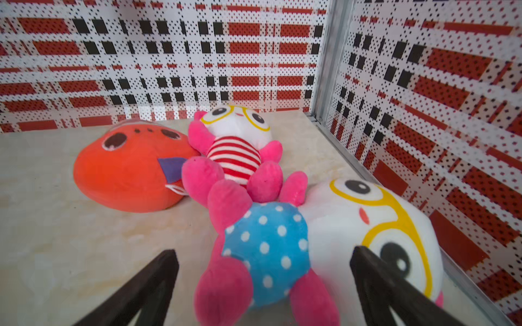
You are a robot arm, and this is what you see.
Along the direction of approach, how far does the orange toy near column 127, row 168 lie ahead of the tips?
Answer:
Along the tool axis, the orange toy near column 127, row 168 sits beyond the tool tip by 97 mm.
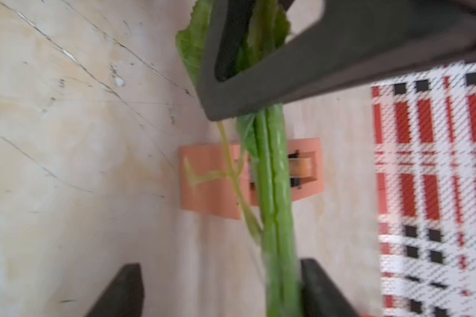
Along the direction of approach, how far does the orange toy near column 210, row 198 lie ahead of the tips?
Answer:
Along the tool axis, the orange toy near column 210, row 198 sits beyond the tool tip by 103 mm.
